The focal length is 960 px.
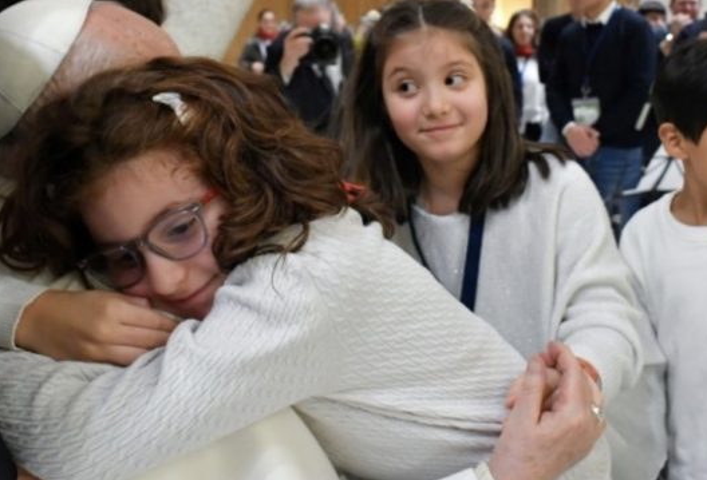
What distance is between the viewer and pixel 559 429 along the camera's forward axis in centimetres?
92

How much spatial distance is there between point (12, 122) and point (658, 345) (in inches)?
40.4

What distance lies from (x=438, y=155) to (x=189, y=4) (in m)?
1.00

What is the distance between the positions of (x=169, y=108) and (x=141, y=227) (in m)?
0.11

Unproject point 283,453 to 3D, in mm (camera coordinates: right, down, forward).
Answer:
(-60, 183, 816)

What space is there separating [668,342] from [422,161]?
474 millimetres

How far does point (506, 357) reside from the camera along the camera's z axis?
1013mm

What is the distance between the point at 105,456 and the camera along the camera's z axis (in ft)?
2.40

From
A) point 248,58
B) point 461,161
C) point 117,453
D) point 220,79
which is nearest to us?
point 117,453

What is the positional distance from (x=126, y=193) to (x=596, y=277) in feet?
2.38

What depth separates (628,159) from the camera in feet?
15.6

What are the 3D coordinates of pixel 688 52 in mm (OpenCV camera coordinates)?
(549, -306, 1597)

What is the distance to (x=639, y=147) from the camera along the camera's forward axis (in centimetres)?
475

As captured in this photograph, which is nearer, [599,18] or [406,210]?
[406,210]

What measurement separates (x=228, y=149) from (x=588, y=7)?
4.11 meters

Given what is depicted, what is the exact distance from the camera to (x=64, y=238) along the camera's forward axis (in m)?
0.92

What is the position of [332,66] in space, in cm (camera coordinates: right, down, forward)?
(-10, -81, 453)

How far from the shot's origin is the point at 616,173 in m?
4.75

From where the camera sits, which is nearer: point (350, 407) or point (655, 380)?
point (350, 407)

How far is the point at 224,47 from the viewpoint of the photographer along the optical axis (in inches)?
94.7

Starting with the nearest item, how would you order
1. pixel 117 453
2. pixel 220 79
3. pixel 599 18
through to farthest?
pixel 117 453, pixel 220 79, pixel 599 18

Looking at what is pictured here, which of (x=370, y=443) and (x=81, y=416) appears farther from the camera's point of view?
(x=370, y=443)

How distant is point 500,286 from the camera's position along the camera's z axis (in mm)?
1382
